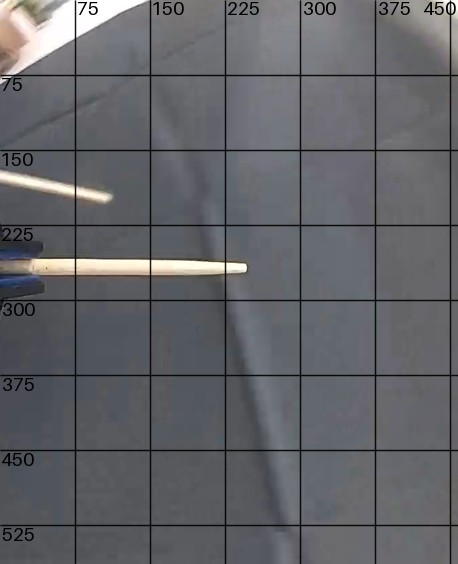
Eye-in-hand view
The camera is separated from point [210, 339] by 23.3 cm.
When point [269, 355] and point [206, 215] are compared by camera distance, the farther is point [206, 215].
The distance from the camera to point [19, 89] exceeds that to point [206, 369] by 22.2 cm.
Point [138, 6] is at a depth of 45.9 cm.
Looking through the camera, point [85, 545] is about 19.4 cm away.
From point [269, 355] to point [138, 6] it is 48.4 cm.
